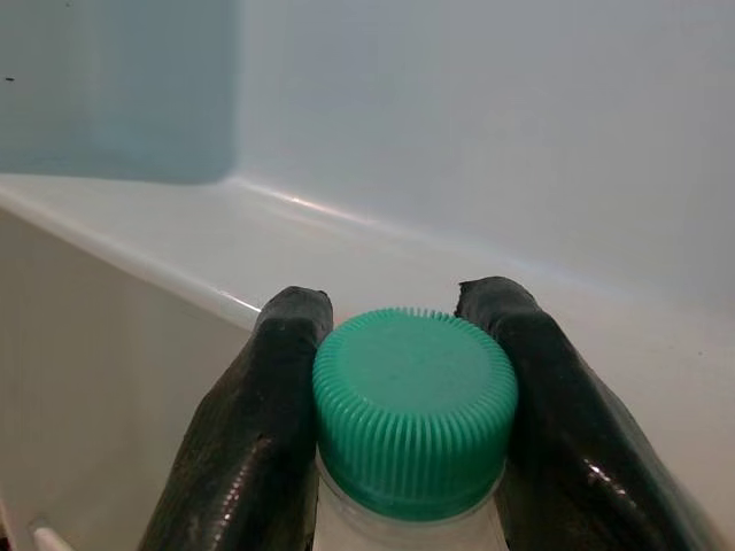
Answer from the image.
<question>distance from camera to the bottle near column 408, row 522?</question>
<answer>Close to 6.5 centimetres.</answer>
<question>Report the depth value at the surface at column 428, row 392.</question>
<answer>6.5 centimetres or so.</answer>
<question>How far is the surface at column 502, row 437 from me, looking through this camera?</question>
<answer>Roughly 6.3 centimetres.</answer>
